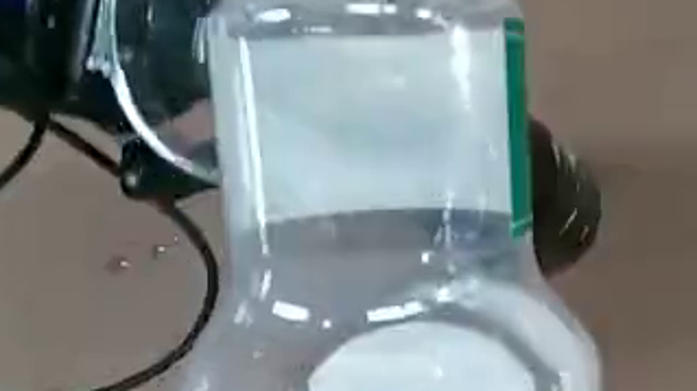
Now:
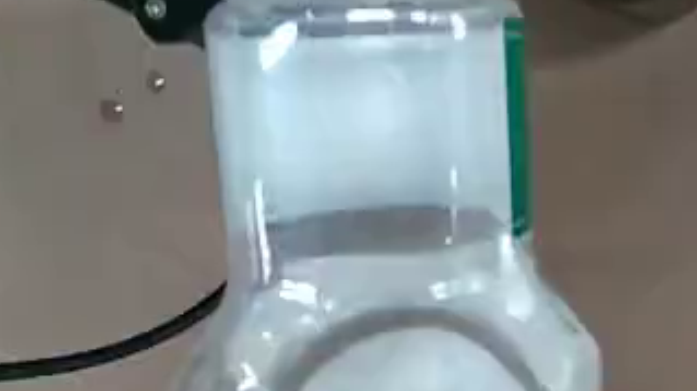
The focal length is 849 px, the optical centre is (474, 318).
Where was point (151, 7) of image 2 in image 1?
[129, 178]
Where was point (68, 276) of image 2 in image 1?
out of view
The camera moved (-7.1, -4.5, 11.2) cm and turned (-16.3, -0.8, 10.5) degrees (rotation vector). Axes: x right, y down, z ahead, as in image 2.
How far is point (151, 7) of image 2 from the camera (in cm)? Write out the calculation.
Match in image 1: (129, 178)
Lens distortion: small
With the camera's turn undone = (129, 178) rotated by (16.3, 0.8, -10.5) degrees = (71, -14)
Shift in x = 71 - 151 = -80 px
Pixels from centre = 71 - 474 = -403 px
Depth = (focal length * move right - pixels from centre * move ahead) / shift = (849 * (-7.1) - (-403) * 11.2) / (-80) = (-6027.9 - (-4513.6)) / (-80) = -1514.3 / (-80) = 18.9 cm
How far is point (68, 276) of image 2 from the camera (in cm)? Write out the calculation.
Match in image 1: out of view, so can't triangulate
Depth: about 67.1 cm
